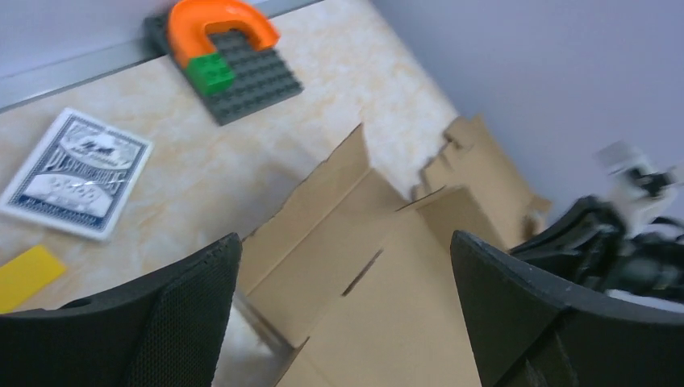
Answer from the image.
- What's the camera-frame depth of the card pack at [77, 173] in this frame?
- 25.2 centimeters.
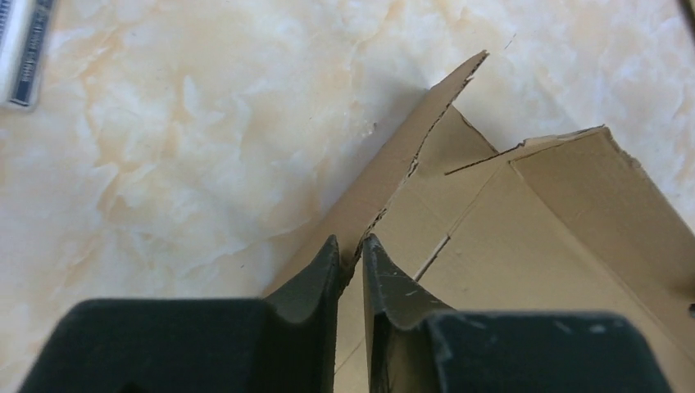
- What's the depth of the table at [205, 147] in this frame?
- 18.1 centimeters.
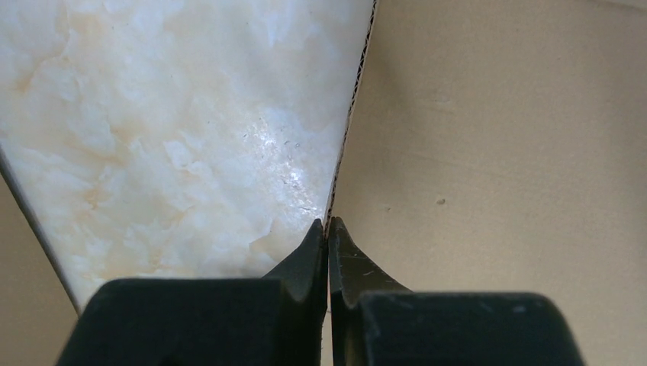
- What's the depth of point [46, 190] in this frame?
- 21.0 centimeters.
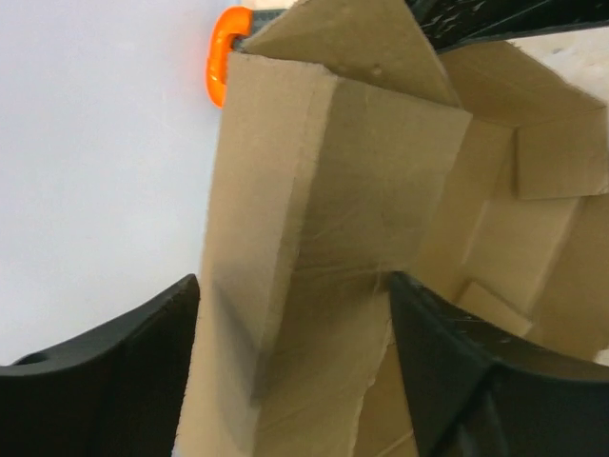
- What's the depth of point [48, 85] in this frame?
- 44.8 centimeters.
